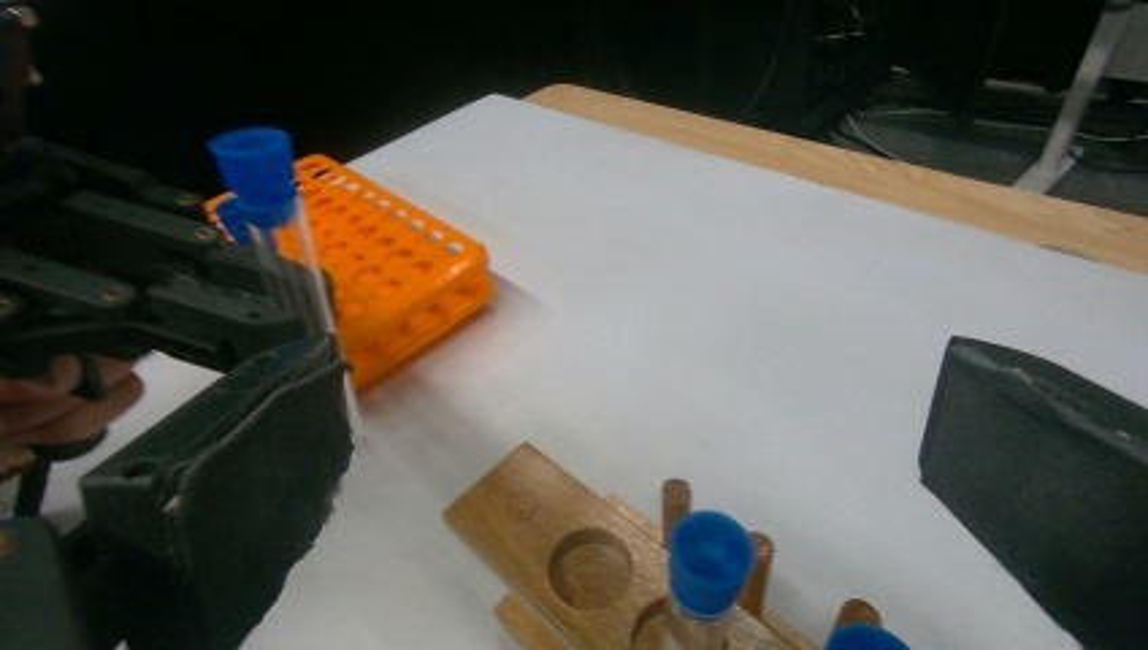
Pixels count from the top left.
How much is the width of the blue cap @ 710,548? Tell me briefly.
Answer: Somewhere near 15 millimeters.
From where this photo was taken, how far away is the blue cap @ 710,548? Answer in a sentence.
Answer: I'd estimate 116 millimeters.
